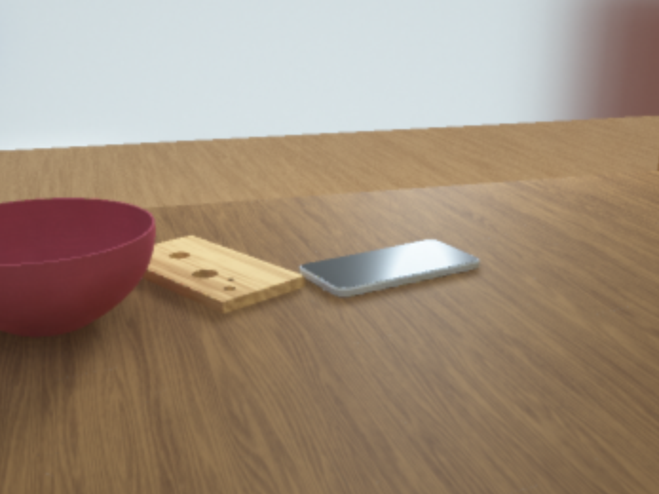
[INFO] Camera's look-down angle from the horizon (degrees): 18
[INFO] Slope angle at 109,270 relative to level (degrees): 80
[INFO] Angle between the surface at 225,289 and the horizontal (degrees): 1
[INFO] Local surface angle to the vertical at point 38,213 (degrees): 7
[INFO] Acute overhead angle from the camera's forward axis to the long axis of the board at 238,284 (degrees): 45
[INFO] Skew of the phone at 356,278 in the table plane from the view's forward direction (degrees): 59
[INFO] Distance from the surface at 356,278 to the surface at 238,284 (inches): 4
